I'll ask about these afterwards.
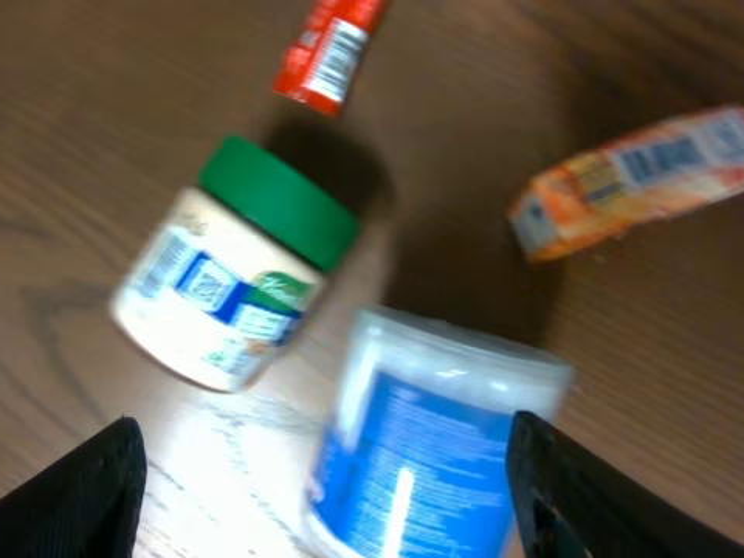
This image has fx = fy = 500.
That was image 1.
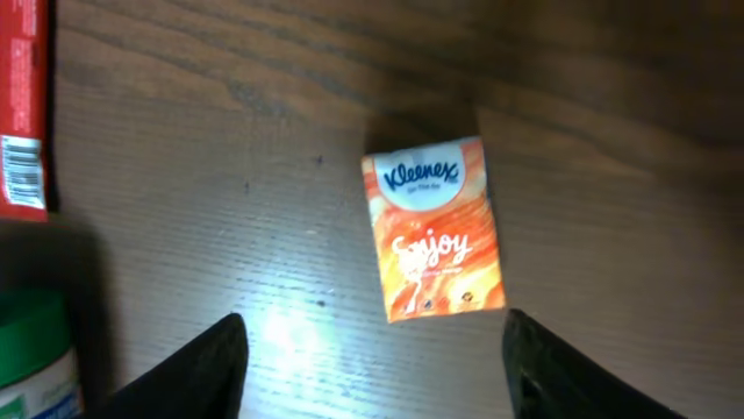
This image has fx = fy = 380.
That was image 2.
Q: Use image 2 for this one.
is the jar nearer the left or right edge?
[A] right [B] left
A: B
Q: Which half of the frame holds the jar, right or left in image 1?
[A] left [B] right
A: A
